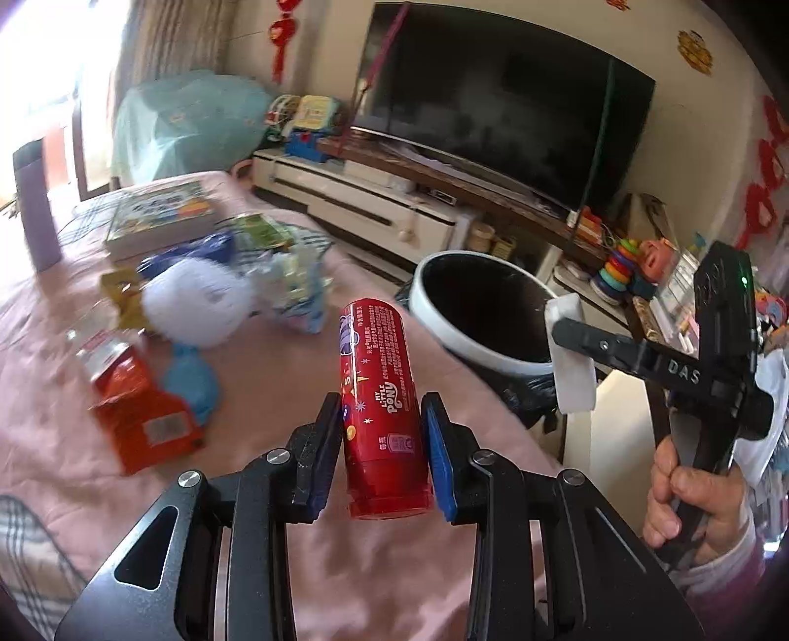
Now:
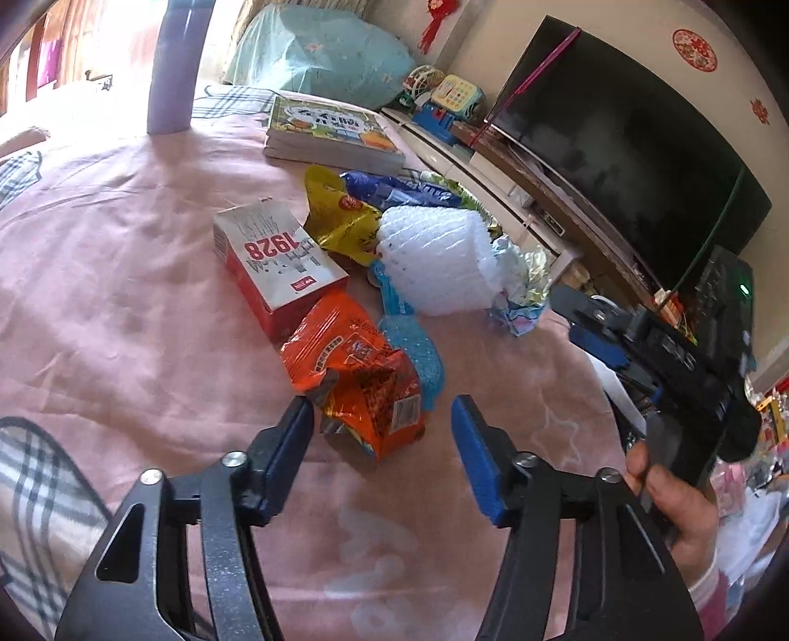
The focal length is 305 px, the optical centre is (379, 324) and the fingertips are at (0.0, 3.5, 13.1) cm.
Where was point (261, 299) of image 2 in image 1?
[88, 380]
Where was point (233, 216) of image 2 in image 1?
[77, 328]
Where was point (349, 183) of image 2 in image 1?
[142, 269]
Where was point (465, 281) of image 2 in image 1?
[207, 316]
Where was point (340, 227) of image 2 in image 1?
[127, 311]
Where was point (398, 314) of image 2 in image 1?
[183, 355]
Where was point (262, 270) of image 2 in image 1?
[89, 360]
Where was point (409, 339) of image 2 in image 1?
[187, 373]
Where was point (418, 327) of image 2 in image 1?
[197, 360]
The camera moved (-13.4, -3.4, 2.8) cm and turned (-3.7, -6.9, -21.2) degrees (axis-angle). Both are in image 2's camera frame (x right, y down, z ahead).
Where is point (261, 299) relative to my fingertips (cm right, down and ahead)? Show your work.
Same point in image 1: (88, 380)
Lens distortion: too large to triangulate
Depth by eye ≈ 13.9 cm
Right of the camera ≈ -5.7 cm
Down from the camera ≈ -1.2 cm
From the fingertips = (right, down, depth) - fingertips = (-5.7, -1.2, 13.9) - (0.0, 3.5, 13.1) = (-5.7, -4.7, 0.8) cm
Would the fingertips close on that exact spot? no
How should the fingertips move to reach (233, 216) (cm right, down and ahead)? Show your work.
Same point in image 1: (77, 328)
Lens distortion: too large to triangulate
Depth by eye ≈ 16.0 cm
Right of the camera ≈ -8.8 cm
Down from the camera ≈ -6.5 cm
From the fingertips = (right, down, depth) - fingertips = (-8.8, -6.5, 16.0) - (0.0, 3.5, 13.1) = (-8.8, -10.0, 2.9) cm
Would the fingertips close on that exact spot? no
